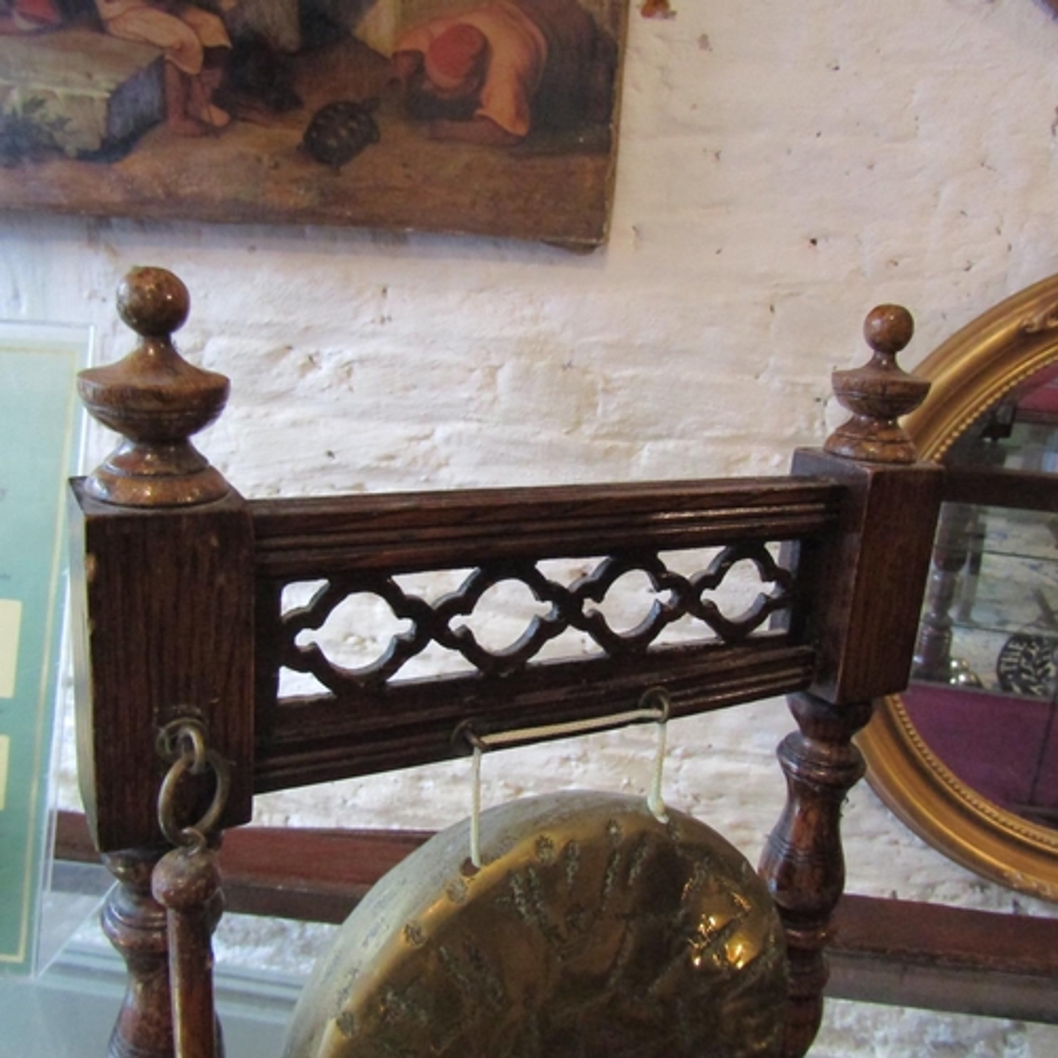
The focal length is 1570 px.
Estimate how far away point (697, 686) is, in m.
0.65
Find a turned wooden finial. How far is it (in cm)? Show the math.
Location: (155, 405)
Edges: (151, 269), (157, 506)
Span in pixels = √((157 − 151)² + (506 − 269)²) = 237 px
True span ≈ 7.6 cm
Distance from the camera = focal length × true span ÷ span in pixels = 1570 × 7.6 ÷ 237 = 50.3 cm
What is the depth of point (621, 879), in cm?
59.5
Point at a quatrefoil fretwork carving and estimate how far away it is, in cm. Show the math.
Location: (544, 616)
Edges: (286, 642), (790, 587)
Span in pixels = √((790 − 286)² + (642 − 587)²) = 507 px
True span ≈ 19.8 cm
Distance from the camera = focal length × true span ÷ span in pixels = 1570 × 19.8 ÷ 507 = 61.3 cm
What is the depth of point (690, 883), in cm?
61.1
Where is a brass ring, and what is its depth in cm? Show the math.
Location: (214, 805)
Edges: (174, 843), (214, 750)
Span in pixels = √((214 − 174)² + (843 − 750)²) = 101 px
True span ≈ 3.4 cm
Distance from the camera = focal length × true span ÷ span in pixels = 1570 × 3.4 ÷ 101 = 52.9 cm
